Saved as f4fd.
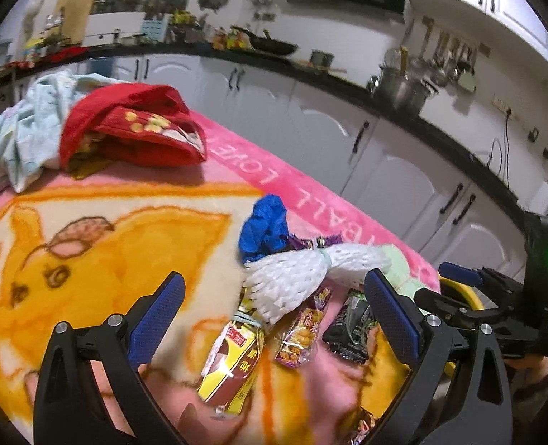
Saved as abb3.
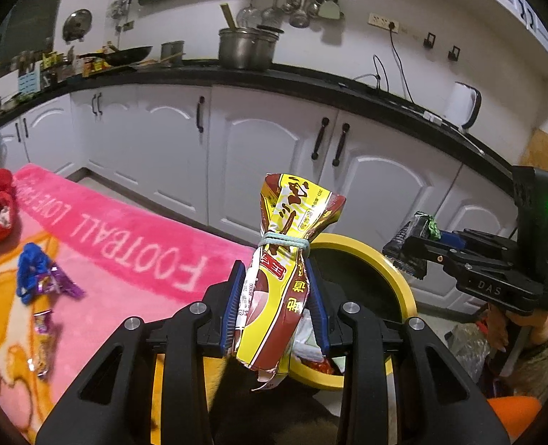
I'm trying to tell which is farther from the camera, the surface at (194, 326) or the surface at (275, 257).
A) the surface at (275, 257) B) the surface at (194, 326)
A)
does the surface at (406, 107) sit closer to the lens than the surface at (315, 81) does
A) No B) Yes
A)
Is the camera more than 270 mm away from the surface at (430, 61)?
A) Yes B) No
A)
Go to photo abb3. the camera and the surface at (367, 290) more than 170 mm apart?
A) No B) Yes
B)
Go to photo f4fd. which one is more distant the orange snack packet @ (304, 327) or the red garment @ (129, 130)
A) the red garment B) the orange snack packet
A)
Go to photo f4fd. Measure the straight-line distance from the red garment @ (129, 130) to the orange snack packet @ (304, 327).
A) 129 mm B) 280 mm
B)
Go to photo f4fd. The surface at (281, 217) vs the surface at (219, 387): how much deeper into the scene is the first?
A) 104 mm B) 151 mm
A)
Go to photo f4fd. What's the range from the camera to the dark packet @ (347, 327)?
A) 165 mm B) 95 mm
A)
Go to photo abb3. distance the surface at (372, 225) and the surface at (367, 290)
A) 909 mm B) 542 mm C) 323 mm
C)
